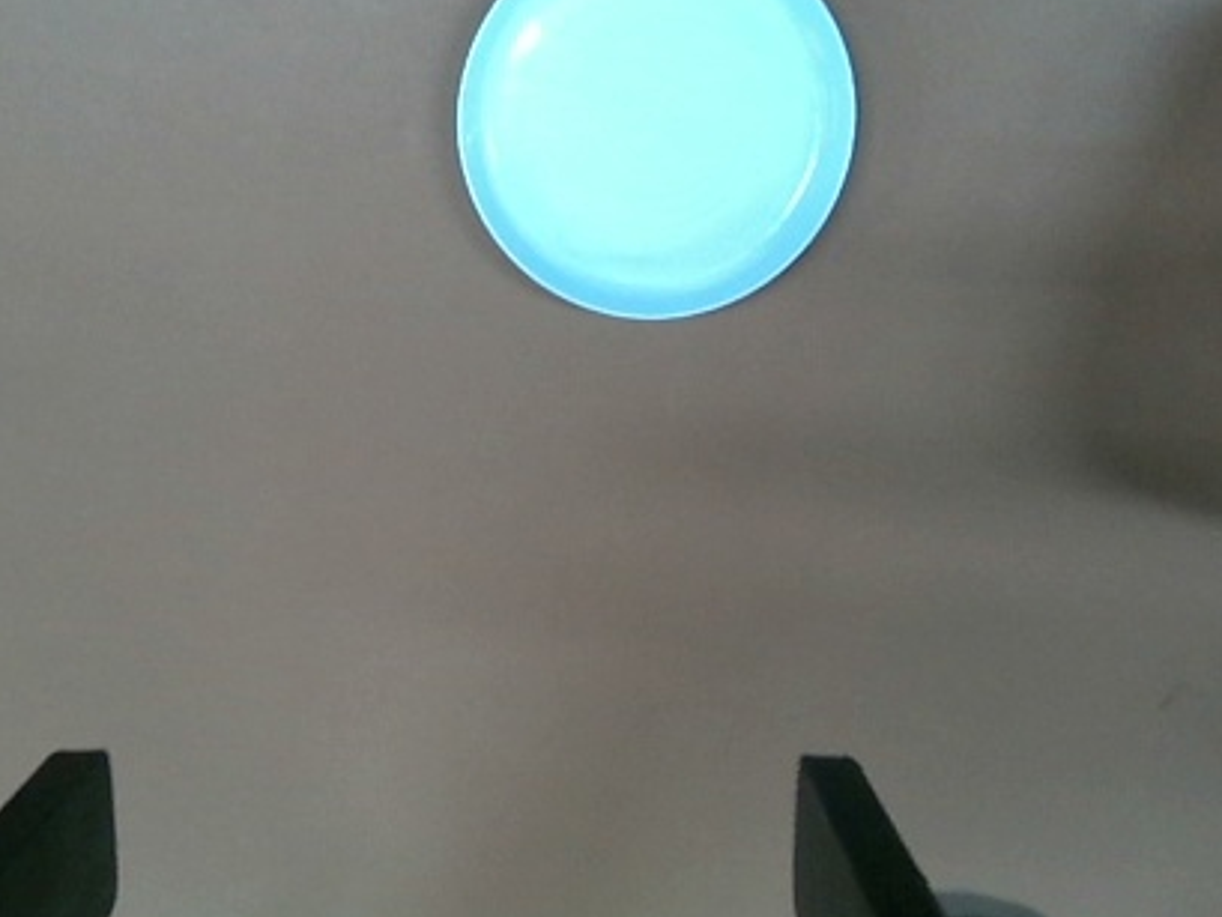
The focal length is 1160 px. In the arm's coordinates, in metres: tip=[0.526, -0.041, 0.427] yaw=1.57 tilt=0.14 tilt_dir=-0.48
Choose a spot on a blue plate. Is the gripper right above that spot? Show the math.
Blue plate: at (658, 79)
Spot straight below the gripper: (563, 323)
Offset right in the image ≈ 0.047 m
Offset up in the image ≈ 0.119 m
Image right, in the arm's axes = (cos(yaw), sin(yaw)) = (cos(1.57), sin(1.57)) = (0.001, 1.000)
Image up, in the arm's axes = (-sin(yaw), cos(yaw)) = (-1.000, 0.001)
Move = offset right · image right + offset up · image up = 0.047 · (0.001, 1.000) + 0.119 · (-1.000, 0.001) = (-0.119, 0.047) m
Goal = tip + move = (0.526, -0.041) + (-0.119, 0.047) = (0.407, 0.006) m
Distance to move = √((-0.119)² + 0.047²) = 0.128 m
Lined up (within 0.02 m)? 0.128 ≥ 0.02, so no
